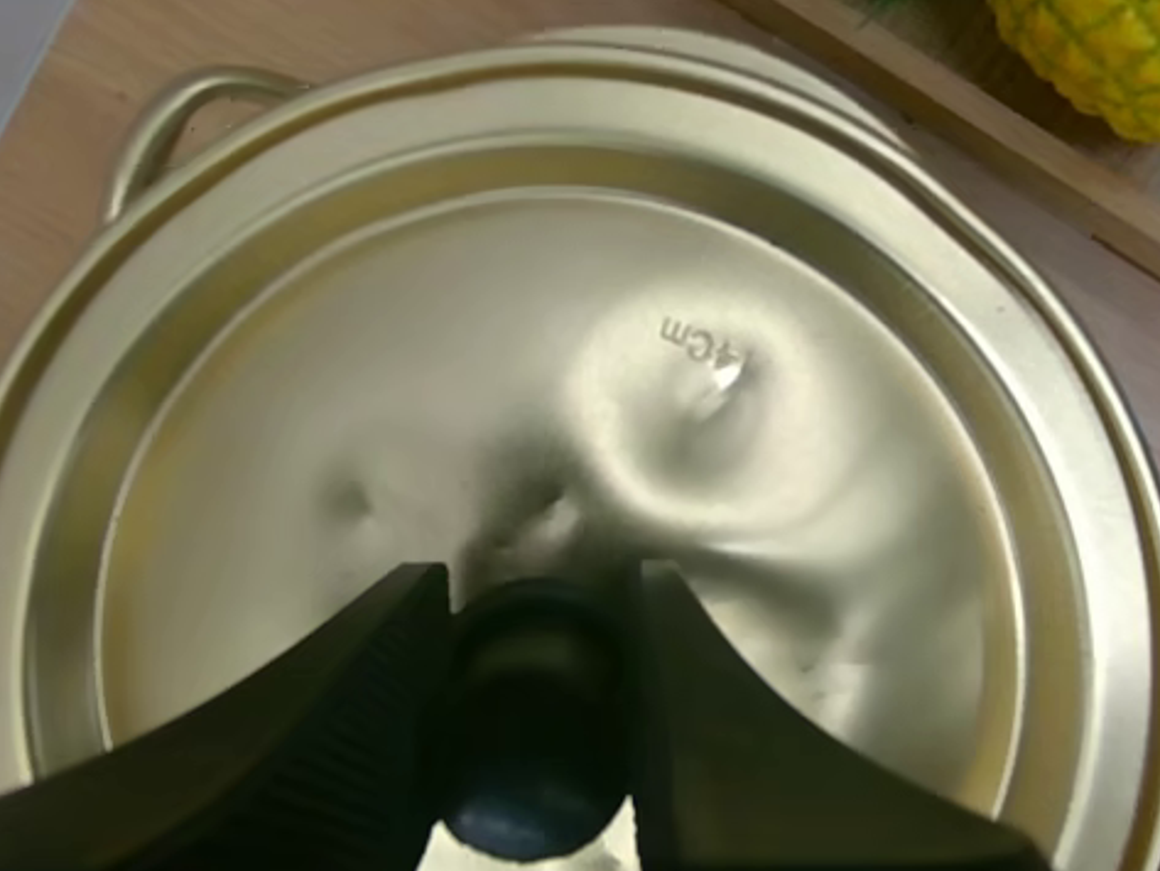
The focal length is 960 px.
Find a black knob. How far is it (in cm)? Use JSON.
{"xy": [530, 759], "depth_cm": 10.9}
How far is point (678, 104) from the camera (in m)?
0.13
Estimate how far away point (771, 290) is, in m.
0.13
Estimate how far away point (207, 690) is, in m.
0.14
